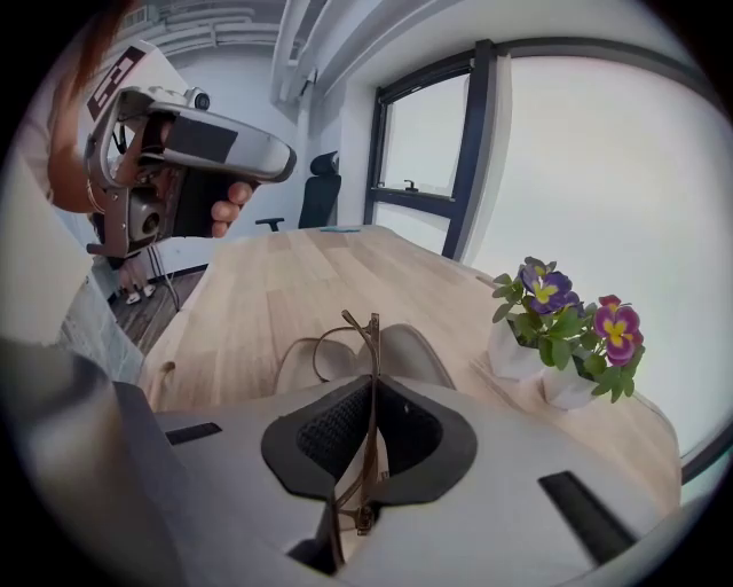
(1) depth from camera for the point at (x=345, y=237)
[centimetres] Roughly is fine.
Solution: 64
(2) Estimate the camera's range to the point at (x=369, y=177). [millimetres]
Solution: 1259
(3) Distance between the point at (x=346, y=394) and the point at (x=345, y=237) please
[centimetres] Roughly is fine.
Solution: 62
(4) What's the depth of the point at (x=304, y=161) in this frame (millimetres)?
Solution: 1404
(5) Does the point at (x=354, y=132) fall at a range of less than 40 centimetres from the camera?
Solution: No
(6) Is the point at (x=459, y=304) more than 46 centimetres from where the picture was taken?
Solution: No
